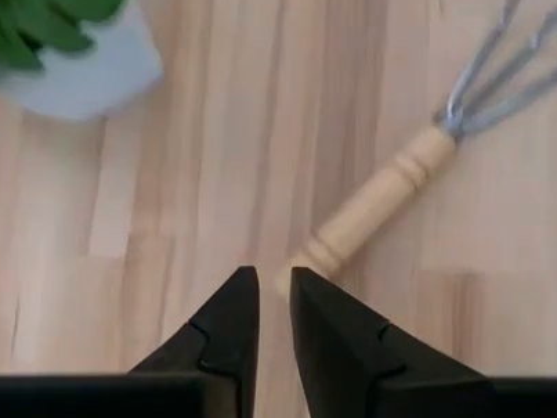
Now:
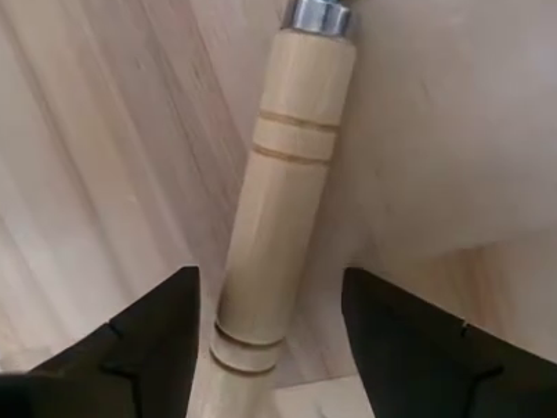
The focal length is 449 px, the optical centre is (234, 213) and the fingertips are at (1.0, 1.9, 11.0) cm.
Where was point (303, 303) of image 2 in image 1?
[363, 255]
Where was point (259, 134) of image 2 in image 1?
[398, 157]
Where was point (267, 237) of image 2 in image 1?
[369, 206]
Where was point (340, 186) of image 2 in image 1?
[414, 207]
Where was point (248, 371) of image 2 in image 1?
[319, 261]
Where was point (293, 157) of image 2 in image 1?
[406, 175]
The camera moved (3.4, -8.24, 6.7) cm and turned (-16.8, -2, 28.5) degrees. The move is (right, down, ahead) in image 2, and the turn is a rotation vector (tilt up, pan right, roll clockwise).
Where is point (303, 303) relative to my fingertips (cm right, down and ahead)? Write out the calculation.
Match in image 1: (363, 255)
Lens distortion: small
Without the rotation = (363, 255) rotated by (16.8, 2, -28.5) degrees = (356, 52)
Disparity in y = 52 - 303 = -251 px
Pixels from centre = 52 - 213 = -161 px
Depth = (focal length · move down - pixels from centre · move ahead) / disparity = (449 · (-8.24) - (-161) · 6.7) / (-251) = (-3699.76 - (-1078.7)) / (-251) = -2621.06 / (-251) = 10.4 cm
Right of the camera = (x - centre x) · depth / focal length = (303 - 234) · 10.4 / 449 = 1.6 cm
Down from the camera = (y - centre y) · depth / focal length = (303 - 213) · 10.4 / 449 = 2.1 cm
Offset = (right, down, depth) - fingertips = (1.6, 2.1, 10.4) - (1.0, 1.9, 11.0) = (0.6, 0.2, -0.6) cm
Would closing now pinch that exact spot? yes
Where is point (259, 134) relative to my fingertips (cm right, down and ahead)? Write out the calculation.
Match in image 1: (398, 157)
Lens distortion: small
Without the rotation = (398, 157) rotated by (16.8, 2, -28.5) degrees = (347, -71)
Disparity in y = -71 - 134 = -205 px
Pixels from centre = -71 - 213 = -284 px
Depth = (focal length · move down - pixels from centre · move ahead) / disparity = (449 · (-8.24) - (-284) · 6.7) / (-205) = (-3699.76 - (-1902.8)) / (-205) = -1796.96 / (-205) = 8.8 cm
Right of the camera = (x - centre x) · depth / focal length = (259 - 234) · 8.8 / 449 = 0.5 cm
Down from the camera = (y - centre y) · depth / focal length = (134 - 213) · 8.8 / 449 = -1.5 cm
Offset = (right, down, depth) - fingertips = (0.5, -1.5, 8.8) - (1.0, 1.9, 11.0) = (-0.5, -3.4, -2.2) cm
Would closing now pinch that exact spot? no
